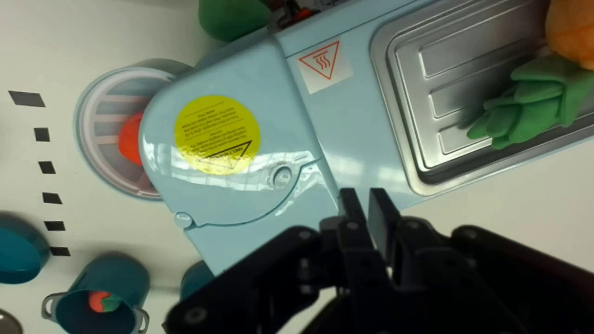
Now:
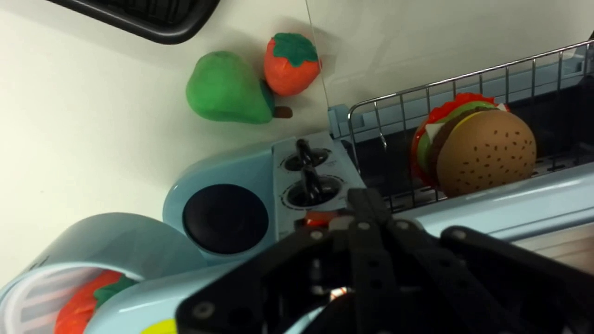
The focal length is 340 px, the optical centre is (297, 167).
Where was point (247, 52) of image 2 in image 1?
out of view
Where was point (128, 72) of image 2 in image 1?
[153, 18]
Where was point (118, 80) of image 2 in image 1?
[147, 27]
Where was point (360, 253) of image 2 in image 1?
on the gripper
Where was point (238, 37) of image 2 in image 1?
out of view
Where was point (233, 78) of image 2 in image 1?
out of view
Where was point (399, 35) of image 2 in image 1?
out of view
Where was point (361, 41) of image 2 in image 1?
out of view
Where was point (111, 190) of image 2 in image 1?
hidden
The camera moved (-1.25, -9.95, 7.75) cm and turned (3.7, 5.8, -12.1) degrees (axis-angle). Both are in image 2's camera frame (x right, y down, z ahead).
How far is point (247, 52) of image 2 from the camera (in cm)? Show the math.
Match in image 1: out of view, so can't triangulate
Estimated depth: about 32.8 cm
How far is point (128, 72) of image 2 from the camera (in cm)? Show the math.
Match in image 1: (153, 18)
Lens distortion: small
With the camera's turn undone = (153, 18) rotated by (-3.7, -5.8, 12.1) degrees = (149, 7)
Disparity in y = 7 - 72 = -65 px
Pixels from centre = 7 - 167 = -160 px
Depth = (focal length * move down - pixels from centre * move ahead) / disparity = (340 * (-9.95) - (-160) * 7.75) / (-65) = (-3383 - (-1240)) / (-65) = -2143 / (-65) = 33.0 cm
